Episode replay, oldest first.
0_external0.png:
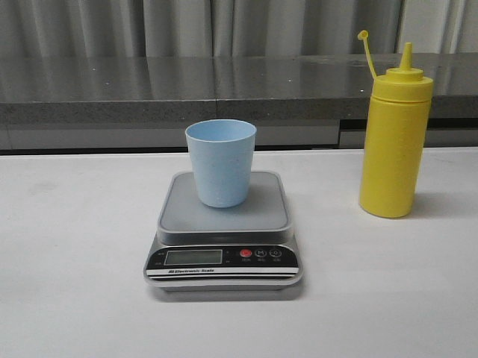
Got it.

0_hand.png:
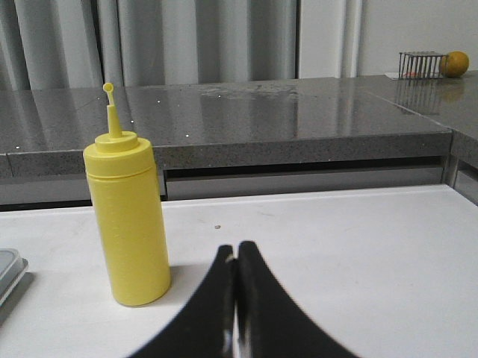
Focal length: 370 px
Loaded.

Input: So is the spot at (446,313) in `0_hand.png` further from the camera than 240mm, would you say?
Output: Yep.
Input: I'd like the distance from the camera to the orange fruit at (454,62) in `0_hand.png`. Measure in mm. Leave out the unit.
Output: 1036
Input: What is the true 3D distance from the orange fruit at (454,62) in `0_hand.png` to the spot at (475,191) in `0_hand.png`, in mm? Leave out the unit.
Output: 635
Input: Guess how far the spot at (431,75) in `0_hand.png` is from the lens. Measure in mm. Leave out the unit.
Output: 1086
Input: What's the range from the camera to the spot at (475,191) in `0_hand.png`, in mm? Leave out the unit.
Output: 557
